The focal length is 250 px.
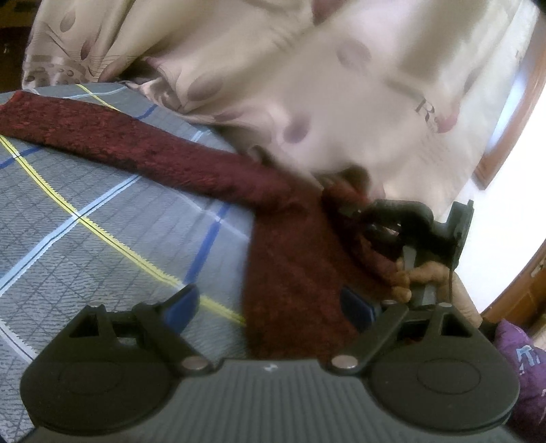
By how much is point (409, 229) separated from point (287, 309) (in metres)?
0.199

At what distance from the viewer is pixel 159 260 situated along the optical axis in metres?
0.178

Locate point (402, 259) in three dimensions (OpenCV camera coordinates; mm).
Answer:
(172, 43, 298)

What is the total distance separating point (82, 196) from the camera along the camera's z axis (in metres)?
0.166

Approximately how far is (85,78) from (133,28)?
10.16 inches

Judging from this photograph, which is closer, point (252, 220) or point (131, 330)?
point (131, 330)

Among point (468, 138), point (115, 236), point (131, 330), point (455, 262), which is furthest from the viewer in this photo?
point (468, 138)

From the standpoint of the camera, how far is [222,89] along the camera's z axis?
16.10 inches

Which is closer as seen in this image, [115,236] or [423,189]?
[115,236]

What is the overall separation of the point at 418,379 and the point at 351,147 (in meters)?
0.494

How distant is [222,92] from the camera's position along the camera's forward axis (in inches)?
16.43

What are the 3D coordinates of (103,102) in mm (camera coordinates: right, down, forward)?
(-265, -199, 307)

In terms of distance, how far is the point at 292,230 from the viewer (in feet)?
0.966

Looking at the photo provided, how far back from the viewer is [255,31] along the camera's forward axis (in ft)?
1.203

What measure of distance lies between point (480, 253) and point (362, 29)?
2.472 feet

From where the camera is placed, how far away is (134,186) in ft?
0.716

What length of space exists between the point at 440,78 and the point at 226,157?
479 mm

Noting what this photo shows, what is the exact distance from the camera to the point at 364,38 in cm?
43.1

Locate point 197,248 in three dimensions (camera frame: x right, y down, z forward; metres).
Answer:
(-0.063, 0.019, 0.215)

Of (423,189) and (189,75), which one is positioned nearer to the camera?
(189,75)

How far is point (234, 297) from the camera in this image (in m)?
0.198

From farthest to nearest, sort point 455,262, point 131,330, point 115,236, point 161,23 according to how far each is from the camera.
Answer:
point 161,23 → point 455,262 → point 115,236 → point 131,330

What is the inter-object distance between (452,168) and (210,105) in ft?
1.963
